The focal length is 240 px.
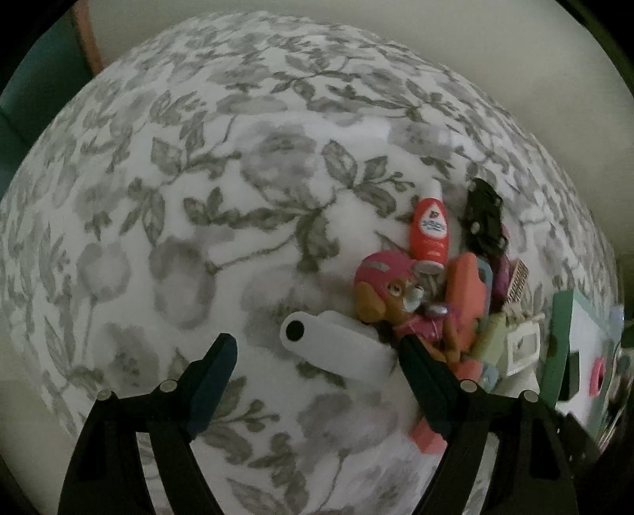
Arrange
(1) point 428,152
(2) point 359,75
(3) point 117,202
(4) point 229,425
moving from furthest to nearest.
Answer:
1. (2) point 359,75
2. (1) point 428,152
3. (3) point 117,202
4. (4) point 229,425

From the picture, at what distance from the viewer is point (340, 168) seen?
0.171 meters

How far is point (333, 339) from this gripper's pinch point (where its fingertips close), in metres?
0.038

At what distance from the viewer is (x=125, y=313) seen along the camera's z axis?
126mm

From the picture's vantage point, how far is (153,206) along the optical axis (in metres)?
0.147

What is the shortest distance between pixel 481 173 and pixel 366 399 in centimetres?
22.9

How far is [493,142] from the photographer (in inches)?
8.59

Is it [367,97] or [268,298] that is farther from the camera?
[367,97]

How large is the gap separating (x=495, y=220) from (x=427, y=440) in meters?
0.168

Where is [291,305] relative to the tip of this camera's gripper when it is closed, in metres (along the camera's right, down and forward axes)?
(-0.014, -0.015, 0.013)

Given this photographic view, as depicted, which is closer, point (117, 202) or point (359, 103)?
point (117, 202)

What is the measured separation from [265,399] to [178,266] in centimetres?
9.8

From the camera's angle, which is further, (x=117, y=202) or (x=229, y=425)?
(x=117, y=202)

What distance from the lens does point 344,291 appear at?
0.149 metres

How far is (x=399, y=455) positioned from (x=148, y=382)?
0.175m

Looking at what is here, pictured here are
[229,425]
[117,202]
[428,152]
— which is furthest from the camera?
[428,152]

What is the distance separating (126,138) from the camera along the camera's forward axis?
159mm

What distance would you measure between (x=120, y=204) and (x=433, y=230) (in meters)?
0.237

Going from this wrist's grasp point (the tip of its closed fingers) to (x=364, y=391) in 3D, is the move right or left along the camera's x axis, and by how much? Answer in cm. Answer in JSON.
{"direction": "right", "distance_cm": 3.0}

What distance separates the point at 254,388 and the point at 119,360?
99mm

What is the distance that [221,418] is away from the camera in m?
0.121

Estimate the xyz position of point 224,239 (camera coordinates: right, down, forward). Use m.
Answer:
(-0.059, -0.021, 0.147)

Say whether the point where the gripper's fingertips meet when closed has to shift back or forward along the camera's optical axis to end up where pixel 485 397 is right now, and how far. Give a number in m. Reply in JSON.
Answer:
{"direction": "back", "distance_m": 0.076}

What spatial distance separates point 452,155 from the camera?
191mm

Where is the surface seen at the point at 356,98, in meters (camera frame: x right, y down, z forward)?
(0.040, -0.176, 0.199)

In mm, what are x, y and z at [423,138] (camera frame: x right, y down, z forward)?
(100, -124, 187)

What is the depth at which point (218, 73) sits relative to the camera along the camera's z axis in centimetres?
19.3
